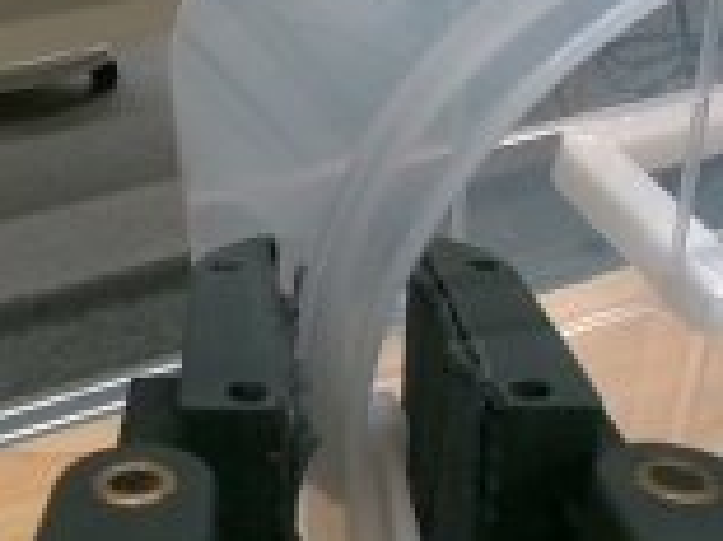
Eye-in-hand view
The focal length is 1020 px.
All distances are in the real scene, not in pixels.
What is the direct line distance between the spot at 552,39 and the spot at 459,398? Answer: Roughly 1.3 inches
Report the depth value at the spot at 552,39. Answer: Roughly 3.7 inches
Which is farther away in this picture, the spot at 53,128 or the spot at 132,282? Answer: The spot at 53,128
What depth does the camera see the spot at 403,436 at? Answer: Roughly 3.9 inches
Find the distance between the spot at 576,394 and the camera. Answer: Roughly 3.2 inches
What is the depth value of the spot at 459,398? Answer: Roughly 3.4 inches
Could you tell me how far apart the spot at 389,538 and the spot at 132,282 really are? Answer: Roughly 54.7 inches
